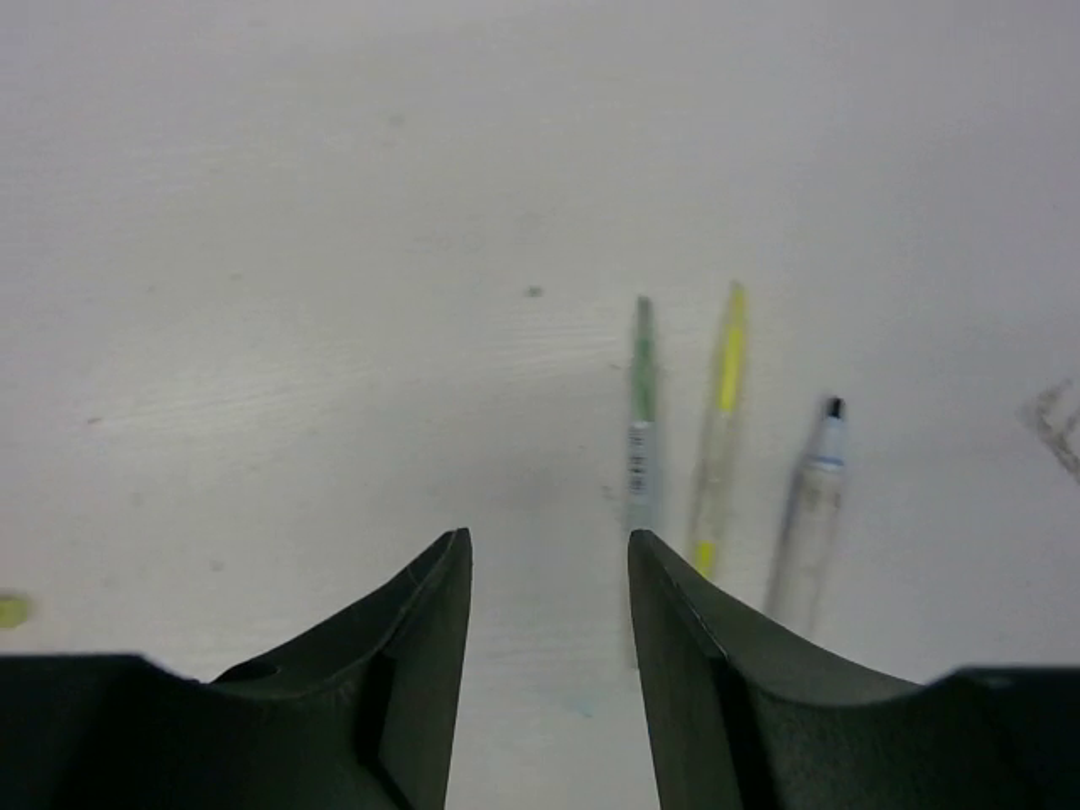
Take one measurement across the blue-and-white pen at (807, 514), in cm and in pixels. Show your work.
Physical size ≈ 2.1 cm
Edges: (785, 510), (840, 521)
Size in pixels = sqrt((840 - 785)^2 + (521 - 510)^2) = 56 px
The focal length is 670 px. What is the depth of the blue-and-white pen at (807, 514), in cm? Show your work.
Depth = focal length * physical size / size in pixels = 670 * 2.1 / 56 = 25.1 cm
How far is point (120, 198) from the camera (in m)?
0.25
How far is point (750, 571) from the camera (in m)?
0.25
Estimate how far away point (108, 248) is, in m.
0.25
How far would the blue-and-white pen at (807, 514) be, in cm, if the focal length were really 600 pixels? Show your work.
Depth = focal length * physical size / size in pixels = 600 * 2.1 / 56 = 22.5 cm
